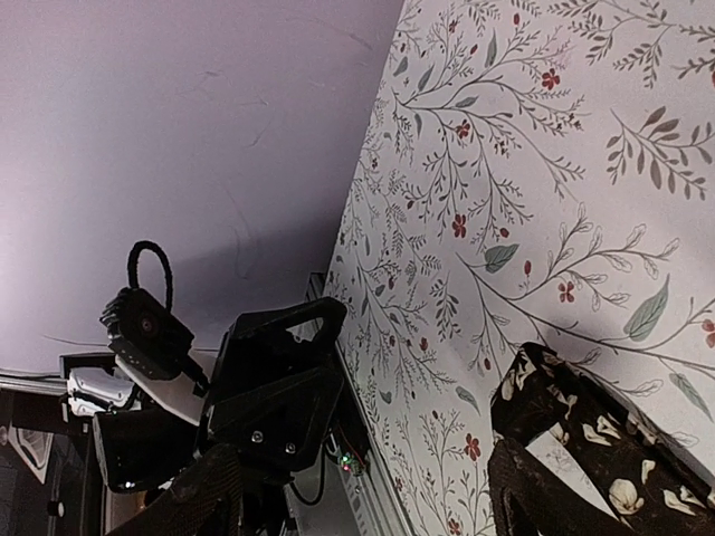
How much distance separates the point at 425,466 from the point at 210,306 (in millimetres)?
461

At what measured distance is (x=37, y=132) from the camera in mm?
366

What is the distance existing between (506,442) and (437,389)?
0.215 m

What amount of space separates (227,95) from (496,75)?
0.345 meters

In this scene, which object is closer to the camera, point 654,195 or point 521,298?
point 654,195

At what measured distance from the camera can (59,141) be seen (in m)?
0.386

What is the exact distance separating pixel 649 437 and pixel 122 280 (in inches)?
25.88

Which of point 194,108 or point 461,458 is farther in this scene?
point 194,108

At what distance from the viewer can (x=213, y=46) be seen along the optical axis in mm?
396

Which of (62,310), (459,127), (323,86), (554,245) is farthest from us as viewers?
(62,310)

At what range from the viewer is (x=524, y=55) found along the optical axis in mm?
211

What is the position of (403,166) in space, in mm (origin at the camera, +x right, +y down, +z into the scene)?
(44, -96, 362)

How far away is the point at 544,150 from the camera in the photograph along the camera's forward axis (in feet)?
0.661

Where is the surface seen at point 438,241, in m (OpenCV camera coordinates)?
(0.064, -0.019, 0.304)

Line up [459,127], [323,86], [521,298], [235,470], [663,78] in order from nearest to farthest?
[235,470]
[663,78]
[521,298]
[459,127]
[323,86]

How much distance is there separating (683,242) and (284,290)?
23.20 inches

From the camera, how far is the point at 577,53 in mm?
171

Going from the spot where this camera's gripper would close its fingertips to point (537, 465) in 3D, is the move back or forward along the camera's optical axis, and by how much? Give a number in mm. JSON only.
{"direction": "back", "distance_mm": 20}

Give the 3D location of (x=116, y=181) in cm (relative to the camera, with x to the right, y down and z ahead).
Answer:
(-33.8, -11.7, 45.0)

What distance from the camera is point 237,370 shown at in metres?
0.221

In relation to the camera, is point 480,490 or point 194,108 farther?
point 194,108

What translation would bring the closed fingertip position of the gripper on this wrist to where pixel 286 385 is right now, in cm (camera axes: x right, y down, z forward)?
(-3.7, 0.6, 8.4)

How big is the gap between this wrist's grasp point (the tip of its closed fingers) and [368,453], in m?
0.349

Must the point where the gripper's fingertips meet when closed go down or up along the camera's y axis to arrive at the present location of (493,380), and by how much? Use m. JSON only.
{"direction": "down", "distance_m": 0.024}

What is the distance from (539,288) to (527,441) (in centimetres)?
8.9

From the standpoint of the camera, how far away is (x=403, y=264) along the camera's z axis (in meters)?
0.355

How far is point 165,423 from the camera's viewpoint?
0.221 meters
